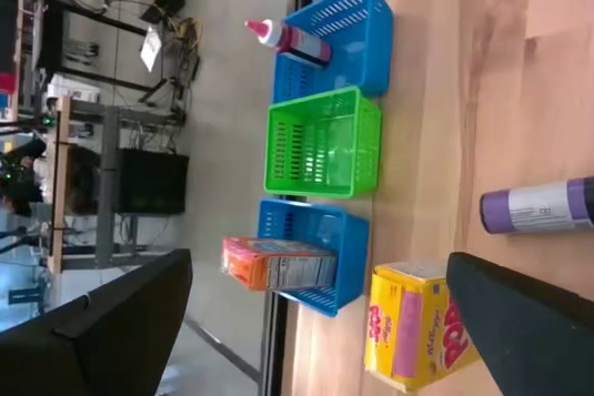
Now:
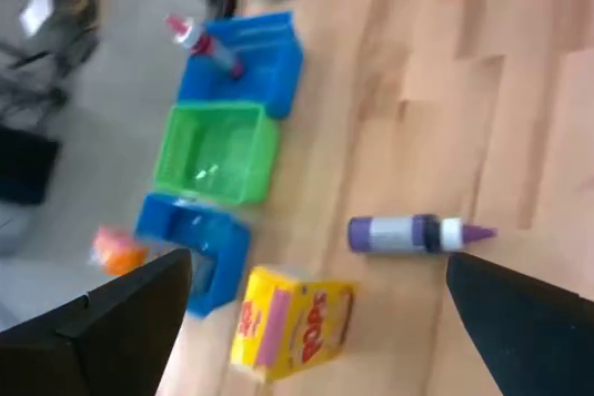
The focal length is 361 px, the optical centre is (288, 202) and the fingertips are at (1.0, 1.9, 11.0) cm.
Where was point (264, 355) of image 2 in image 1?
[401, 363]
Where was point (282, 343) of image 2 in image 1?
[420, 348]
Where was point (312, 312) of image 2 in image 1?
[450, 310]
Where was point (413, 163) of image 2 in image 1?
[557, 114]
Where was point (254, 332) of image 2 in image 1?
[386, 339]
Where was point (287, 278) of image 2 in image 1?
[413, 279]
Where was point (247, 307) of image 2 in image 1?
[374, 312]
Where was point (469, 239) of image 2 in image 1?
out of view
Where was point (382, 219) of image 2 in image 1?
[523, 191]
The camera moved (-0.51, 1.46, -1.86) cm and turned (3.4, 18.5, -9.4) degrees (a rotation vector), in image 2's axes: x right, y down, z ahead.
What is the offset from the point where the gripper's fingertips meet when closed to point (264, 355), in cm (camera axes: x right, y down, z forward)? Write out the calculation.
Same point in image 1: (401, 363)
Lens distortion: small
Corrected for the turn = (401, 363) rotated by (-3.4, -18.5, 9.4) degrees = (254, 390)
Shift in y = 390 - 355 = 35 px
Pixels from centre = 390 - 202 = 188 px
Depth = (focal length * move down - pixels from centre * move ahead) / shift = (361 * 1.46 - 188 * (-1.86)) / 35 = (527.06 - (-349.68)) / 35 = 876.74 / 35 = 25.0 cm
Right of the camera = (x - centre x) * depth / focal length = (264 - 288) * 25.0 / 361 = -1.7 cm
Down from the camera = (y - centre y) * depth / focal length = (355 - 202) * 25.0 / 361 = 10.6 cm
Offset = (right, down, depth) - fingertips = (-1.7, 10.6, 25.0) - (1.0, 1.9, 11.0) = (-2.7, 8.7, 14.0) cm
Would closing now pinch that exact spot? no
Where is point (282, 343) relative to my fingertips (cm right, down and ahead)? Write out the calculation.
Same point in image 1: (420, 348)
Lens distortion: small
Corrected for the turn = (420, 348) rotated by (-3.4, -18.5, 9.4) degrees = (274, 375)
Shift in y = 375 - 343 = 32 px
Pixels from centre = 375 - 202 = 173 px
Depth = (focal length * move down - pixels from centre * move ahead) / shift = (361 * 1.46 - 173 * (-1.86)) / 32 = (527.06 - (-321.78)) / 32 = 848.84 / 32 = 26.5 cm
Right of the camera = (x - centre x) * depth / focal length = (282 - 288) * 26.5 / 361 = -0.4 cm
Down from the camera = (y - centre y) * depth / focal length = (343 - 202) * 26.5 / 361 = 10.4 cm
Offset = (right, down, depth) - fingertips = (-0.4, 10.4, 26.5) - (1.0, 1.9, 11.0) = (-1.4, 8.5, 15.5) cm
Would closing now pinch that exact spot? no
